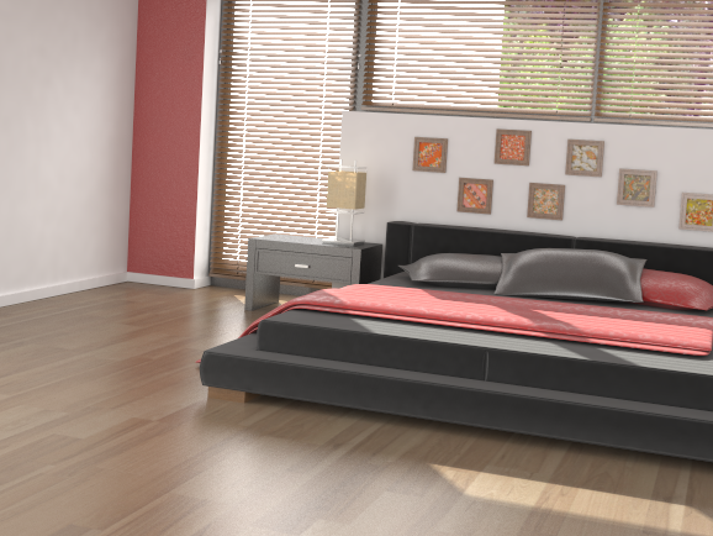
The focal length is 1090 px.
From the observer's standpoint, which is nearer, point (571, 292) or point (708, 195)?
point (571, 292)

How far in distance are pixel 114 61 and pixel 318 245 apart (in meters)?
1.89

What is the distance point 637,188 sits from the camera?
606 cm

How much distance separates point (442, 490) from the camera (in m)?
3.37

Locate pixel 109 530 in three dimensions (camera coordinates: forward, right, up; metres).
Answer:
(2.87, -0.65, -0.68)

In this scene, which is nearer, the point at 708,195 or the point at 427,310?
the point at 427,310

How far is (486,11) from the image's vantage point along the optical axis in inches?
259

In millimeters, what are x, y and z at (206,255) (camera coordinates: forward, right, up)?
(7275, -1000, 87)

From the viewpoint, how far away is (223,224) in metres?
7.22

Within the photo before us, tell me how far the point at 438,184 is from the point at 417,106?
580mm

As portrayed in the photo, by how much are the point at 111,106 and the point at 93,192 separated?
57 centimetres

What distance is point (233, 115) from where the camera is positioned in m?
7.19

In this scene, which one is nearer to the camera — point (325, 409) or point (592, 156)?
point (325, 409)

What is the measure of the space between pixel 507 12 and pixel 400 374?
3166mm

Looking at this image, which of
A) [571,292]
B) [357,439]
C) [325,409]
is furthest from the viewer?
[571,292]

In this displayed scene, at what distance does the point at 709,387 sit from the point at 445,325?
106 cm

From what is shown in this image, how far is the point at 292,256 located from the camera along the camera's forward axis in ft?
20.7

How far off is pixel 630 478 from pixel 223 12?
4565 millimetres

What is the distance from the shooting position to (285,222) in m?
7.09

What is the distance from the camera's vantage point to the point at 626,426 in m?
3.77

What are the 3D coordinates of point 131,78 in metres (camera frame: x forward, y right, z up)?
(7.09, -1.48, 1.24)

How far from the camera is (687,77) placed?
6237mm

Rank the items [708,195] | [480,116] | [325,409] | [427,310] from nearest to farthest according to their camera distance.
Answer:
[325,409]
[427,310]
[708,195]
[480,116]
